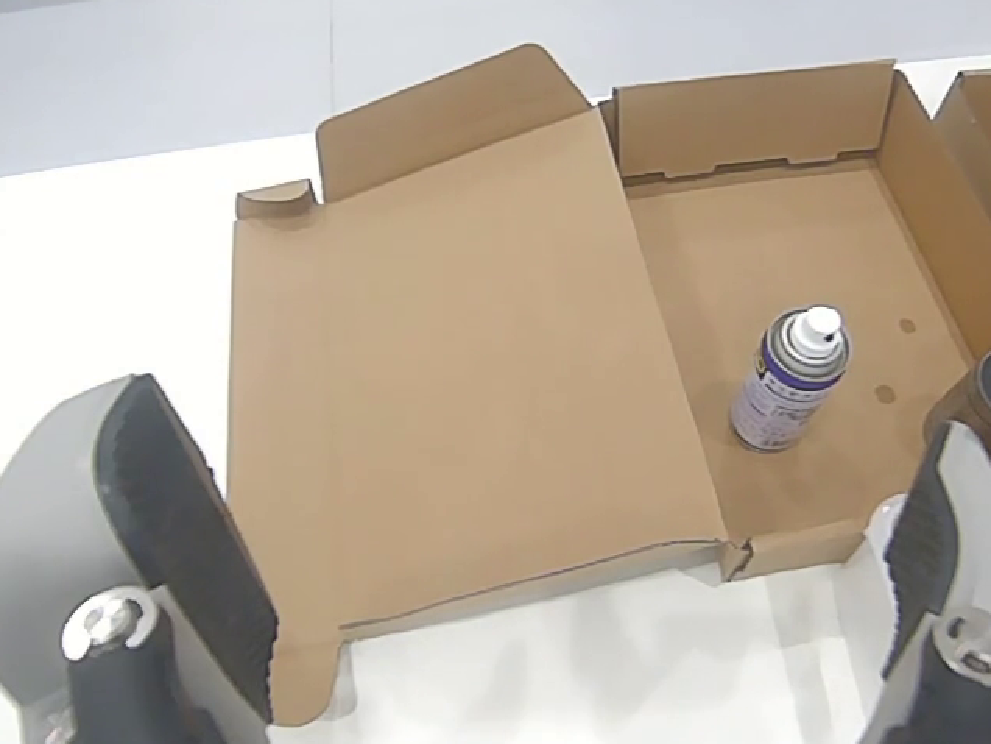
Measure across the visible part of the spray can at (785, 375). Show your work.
True size ≈ 3.8 cm
Opposite edges: (759, 364), (829, 394)
Apparent size = √((829 − 759)² + (394 − 364)²) = 76 px
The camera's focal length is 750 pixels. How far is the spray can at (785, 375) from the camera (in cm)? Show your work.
Depth = focal length × true size ÷ apparent size = 750 × 3.8 ÷ 76 = 37.5 cm
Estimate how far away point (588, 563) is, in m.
0.373
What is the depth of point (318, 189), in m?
0.549
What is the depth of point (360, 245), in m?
0.505
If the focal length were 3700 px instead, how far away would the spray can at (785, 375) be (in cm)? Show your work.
Depth = focal length × true size ÷ apparent size = 3700 × 3.8 ÷ 76 = 185.0 cm
